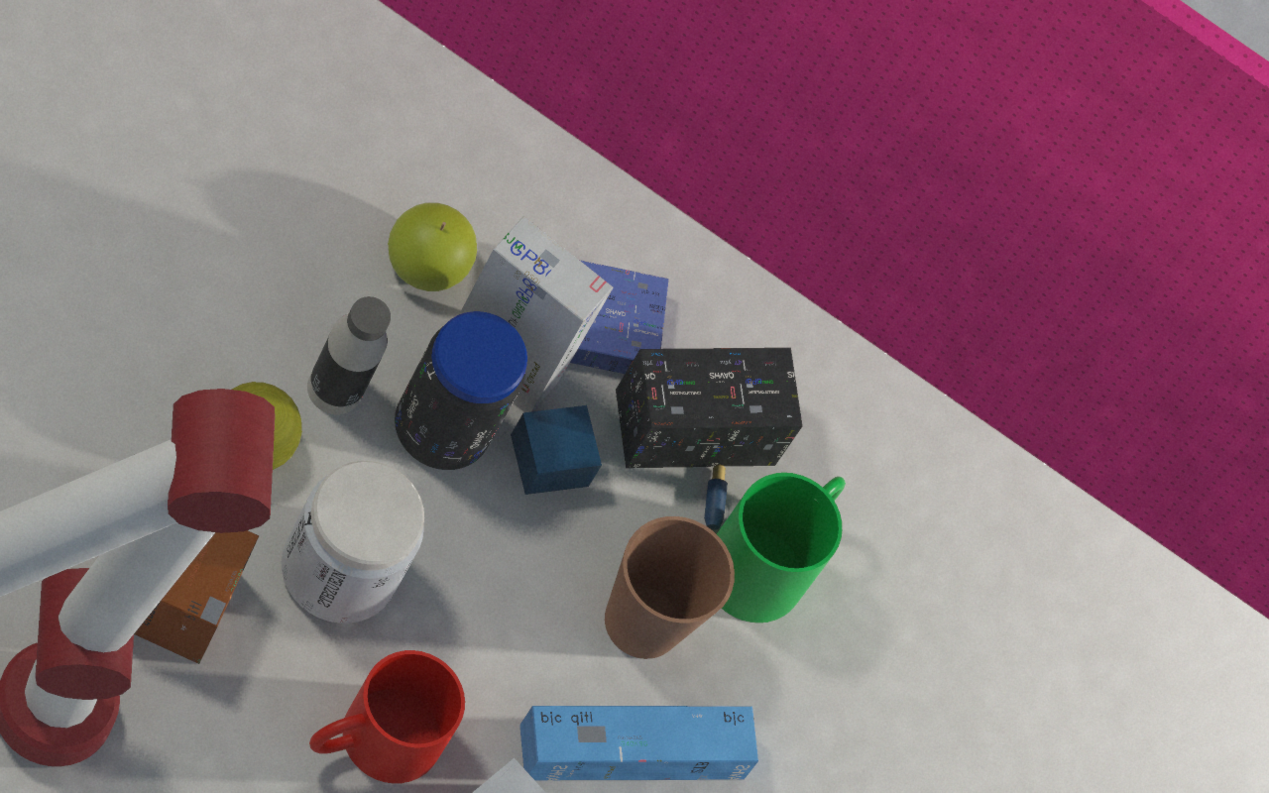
* **the jar at (x=461, y=391) depth:** 375 cm
* **the box at (x=638, y=742) depth:** 377 cm
* **the point at (x=662, y=629) depth:** 377 cm
